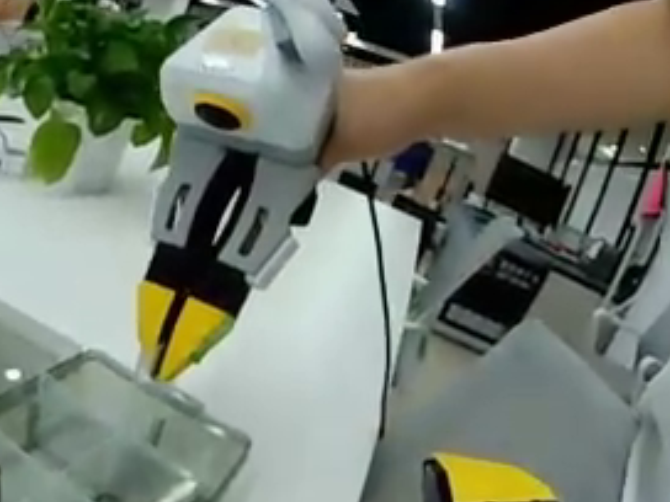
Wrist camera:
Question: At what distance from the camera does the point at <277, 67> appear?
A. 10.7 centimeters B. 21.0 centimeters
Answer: B

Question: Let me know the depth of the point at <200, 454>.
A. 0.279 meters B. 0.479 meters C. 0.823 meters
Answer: A

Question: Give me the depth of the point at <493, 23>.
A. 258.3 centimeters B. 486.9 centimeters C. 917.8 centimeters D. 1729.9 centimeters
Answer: B

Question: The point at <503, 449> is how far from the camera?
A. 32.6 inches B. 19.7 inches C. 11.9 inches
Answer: C

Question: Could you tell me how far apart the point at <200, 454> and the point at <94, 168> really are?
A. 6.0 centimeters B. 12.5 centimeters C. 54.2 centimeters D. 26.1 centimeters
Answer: C

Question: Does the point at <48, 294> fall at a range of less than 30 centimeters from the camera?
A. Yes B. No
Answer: B

